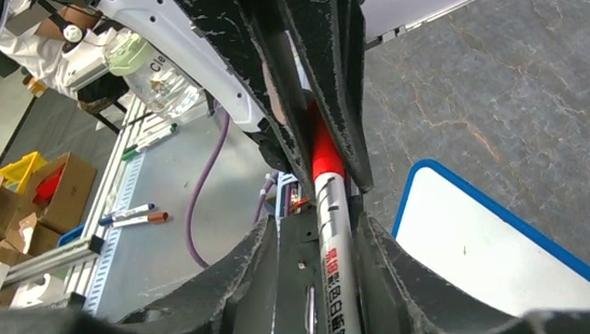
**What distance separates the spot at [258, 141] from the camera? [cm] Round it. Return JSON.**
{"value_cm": 53}

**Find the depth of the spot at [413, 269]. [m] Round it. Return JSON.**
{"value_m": 0.09}

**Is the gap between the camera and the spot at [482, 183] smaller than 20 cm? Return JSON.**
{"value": false}

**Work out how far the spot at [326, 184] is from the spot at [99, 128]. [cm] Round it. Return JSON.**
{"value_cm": 341}

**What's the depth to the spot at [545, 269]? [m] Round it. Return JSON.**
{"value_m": 0.26}

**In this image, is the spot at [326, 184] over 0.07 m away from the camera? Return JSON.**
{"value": true}

